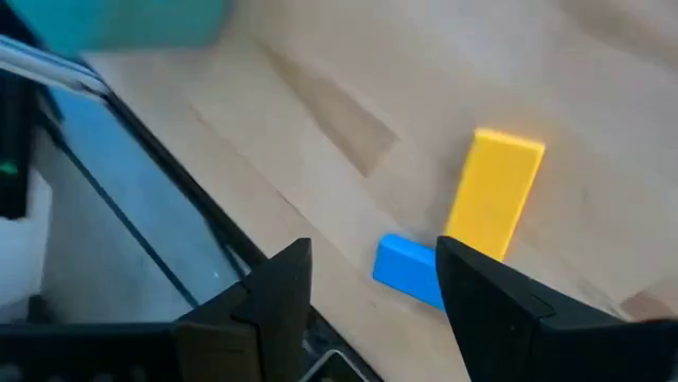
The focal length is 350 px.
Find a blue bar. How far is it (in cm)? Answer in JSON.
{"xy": [408, 268], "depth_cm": 17.9}
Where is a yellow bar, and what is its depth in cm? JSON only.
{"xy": [495, 191], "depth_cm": 15.0}
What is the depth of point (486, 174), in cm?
15.0
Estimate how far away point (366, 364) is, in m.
0.227
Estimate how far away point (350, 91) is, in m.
0.188
